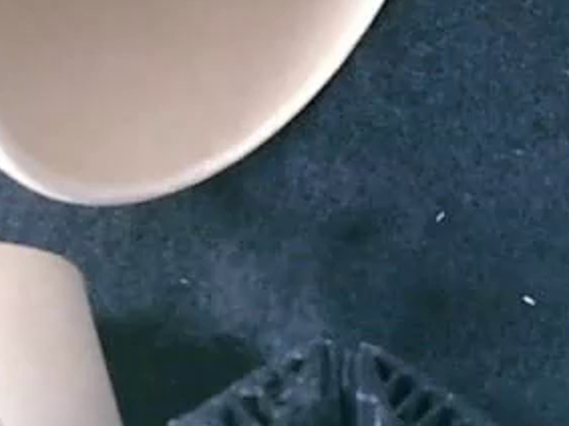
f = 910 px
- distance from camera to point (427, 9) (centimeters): 14.5
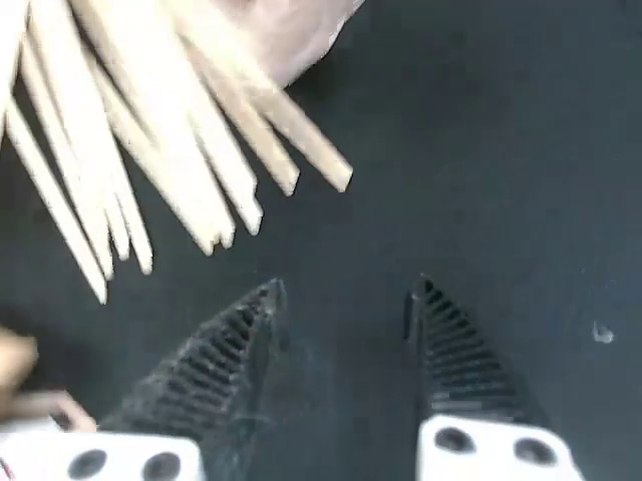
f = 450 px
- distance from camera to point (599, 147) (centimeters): 33.3
